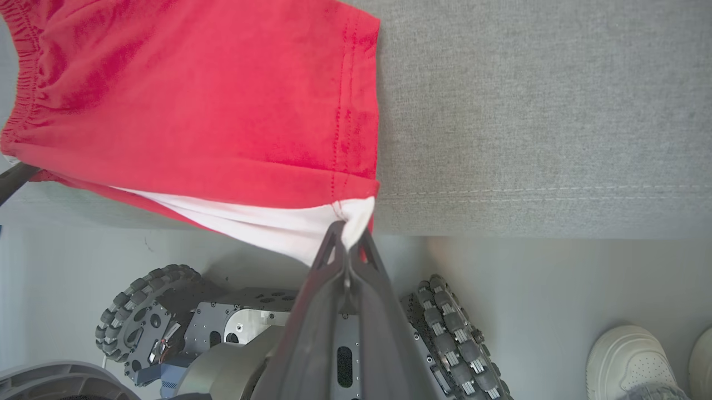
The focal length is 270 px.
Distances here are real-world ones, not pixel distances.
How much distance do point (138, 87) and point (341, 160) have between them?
0.16 meters

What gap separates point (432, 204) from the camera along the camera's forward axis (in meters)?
0.18

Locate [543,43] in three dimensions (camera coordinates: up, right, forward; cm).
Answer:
(9.8, 10.2, 14.3)

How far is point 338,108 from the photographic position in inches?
6.31

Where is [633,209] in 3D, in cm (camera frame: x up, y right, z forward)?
(0.7, 16.8, 15.7)

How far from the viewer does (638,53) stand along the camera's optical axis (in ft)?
0.44

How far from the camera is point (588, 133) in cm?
14.8

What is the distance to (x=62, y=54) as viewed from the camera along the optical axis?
0.632 feet

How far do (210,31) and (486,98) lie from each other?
17.6 centimetres

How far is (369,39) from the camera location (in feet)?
0.52

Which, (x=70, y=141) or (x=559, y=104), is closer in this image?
(x=559, y=104)

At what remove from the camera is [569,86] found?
0.14 m

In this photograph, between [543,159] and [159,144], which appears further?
[159,144]

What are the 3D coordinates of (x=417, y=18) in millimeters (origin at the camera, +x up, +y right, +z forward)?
(117, 35, 154)

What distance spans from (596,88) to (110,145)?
313mm

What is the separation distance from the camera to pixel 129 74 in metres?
0.19

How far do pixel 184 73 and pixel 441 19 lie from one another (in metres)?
0.17

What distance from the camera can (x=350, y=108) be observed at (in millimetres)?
160

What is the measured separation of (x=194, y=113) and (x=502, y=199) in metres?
0.21

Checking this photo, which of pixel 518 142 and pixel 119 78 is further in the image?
pixel 119 78

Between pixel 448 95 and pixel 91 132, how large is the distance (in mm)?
256
